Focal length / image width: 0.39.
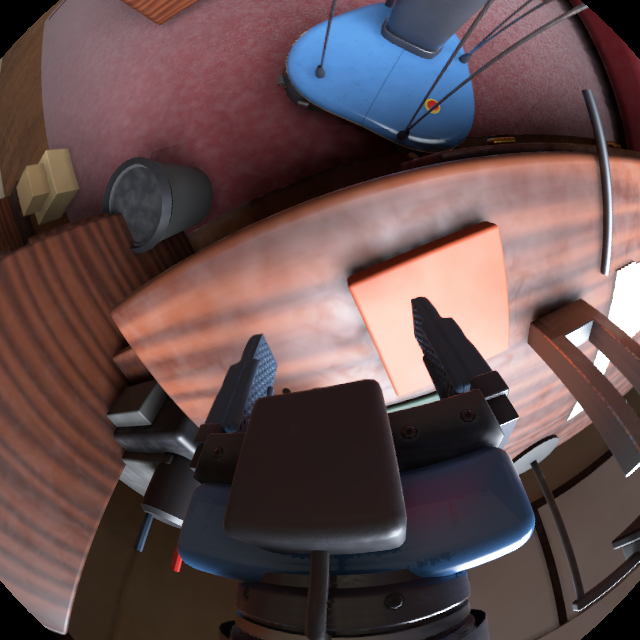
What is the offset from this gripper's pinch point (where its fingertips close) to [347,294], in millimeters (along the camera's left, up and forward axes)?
(-11, 32, 58)

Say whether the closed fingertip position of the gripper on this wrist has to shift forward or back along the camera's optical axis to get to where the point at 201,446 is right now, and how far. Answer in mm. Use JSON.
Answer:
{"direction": "back", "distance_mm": 71}

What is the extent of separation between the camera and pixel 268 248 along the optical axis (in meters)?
0.20

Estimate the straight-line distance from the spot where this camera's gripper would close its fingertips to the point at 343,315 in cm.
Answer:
7.0

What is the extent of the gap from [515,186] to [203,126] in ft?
3.36

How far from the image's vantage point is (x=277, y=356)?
0.25 metres

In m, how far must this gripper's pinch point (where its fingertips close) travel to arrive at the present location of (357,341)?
0.09

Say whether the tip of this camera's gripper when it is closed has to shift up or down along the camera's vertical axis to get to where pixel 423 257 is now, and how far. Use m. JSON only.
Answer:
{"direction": "up", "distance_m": 0.057}

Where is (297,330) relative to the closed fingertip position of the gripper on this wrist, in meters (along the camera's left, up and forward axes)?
(0.034, -0.001, 0.077)

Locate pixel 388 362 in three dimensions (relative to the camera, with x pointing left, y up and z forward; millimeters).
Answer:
(-64, -40, 223)

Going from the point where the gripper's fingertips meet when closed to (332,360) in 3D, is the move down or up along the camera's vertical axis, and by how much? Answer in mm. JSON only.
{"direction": "down", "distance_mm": 32}

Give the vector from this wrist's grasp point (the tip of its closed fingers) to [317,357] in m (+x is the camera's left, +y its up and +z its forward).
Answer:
(0.015, -0.029, 0.092)

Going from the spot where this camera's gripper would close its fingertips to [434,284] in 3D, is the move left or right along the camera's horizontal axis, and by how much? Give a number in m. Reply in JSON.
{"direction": "right", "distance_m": 0.079}

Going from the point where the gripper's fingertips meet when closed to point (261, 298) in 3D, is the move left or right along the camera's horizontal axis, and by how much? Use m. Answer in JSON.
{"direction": "left", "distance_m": 0.065}

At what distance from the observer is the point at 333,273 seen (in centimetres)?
20.6

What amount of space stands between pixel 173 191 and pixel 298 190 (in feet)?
1.48

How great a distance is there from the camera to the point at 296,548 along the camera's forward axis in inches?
1.20

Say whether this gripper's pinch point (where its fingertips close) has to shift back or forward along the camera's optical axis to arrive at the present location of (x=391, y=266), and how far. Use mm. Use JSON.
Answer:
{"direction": "forward", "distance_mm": 23}

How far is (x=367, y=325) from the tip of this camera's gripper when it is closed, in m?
0.06

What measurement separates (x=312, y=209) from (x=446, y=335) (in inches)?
5.39
